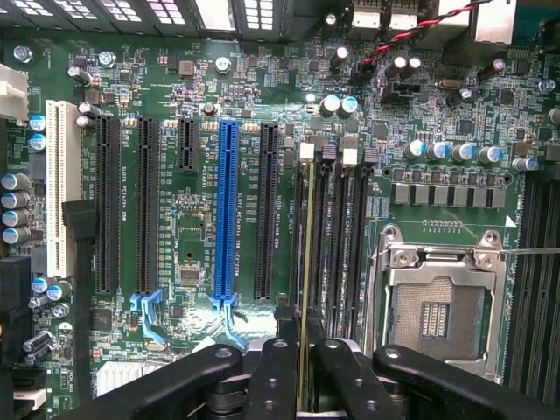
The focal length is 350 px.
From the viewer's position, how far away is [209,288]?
185 millimetres

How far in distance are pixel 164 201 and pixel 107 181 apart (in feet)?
0.096

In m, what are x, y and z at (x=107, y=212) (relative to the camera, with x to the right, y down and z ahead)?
(-0.087, -0.001, 0.173)

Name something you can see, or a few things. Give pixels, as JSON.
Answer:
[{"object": "ram", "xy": [303, 262]}]

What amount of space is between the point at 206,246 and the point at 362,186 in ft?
0.289

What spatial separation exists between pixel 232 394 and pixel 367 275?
11.1 centimetres

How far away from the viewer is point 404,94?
16.9cm

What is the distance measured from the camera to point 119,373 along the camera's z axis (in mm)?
180

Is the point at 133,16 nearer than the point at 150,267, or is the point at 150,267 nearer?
the point at 133,16

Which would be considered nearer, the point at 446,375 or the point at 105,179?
the point at 446,375

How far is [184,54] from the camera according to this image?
174 mm

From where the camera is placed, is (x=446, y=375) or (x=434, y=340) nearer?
(x=446, y=375)

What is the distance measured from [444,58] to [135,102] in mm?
161

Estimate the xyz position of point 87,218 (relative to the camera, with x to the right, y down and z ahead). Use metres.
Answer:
(-0.091, 0.002, 0.163)

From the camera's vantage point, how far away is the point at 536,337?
19.1 cm

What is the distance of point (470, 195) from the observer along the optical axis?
17.9 centimetres

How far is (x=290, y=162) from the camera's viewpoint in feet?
0.591

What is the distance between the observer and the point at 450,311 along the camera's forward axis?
18.8cm
